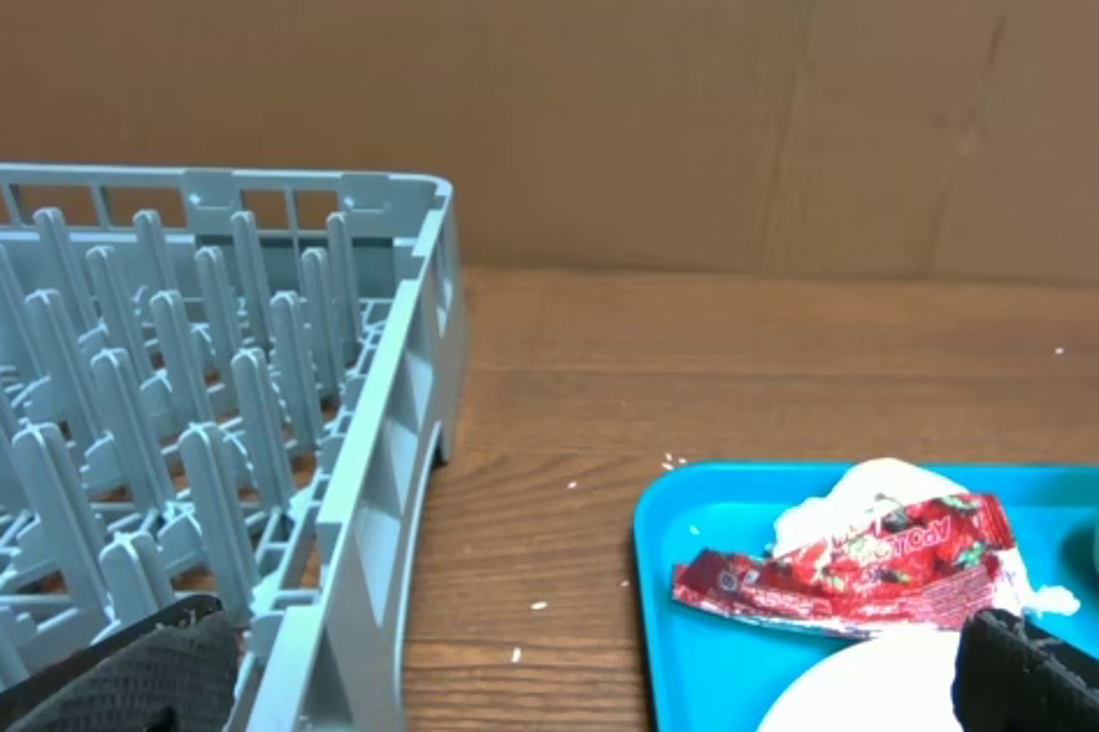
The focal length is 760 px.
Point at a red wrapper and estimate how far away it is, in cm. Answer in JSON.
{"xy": [909, 570], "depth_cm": 29.8}
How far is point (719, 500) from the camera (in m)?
0.366
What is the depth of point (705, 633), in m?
0.299
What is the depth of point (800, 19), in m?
0.526
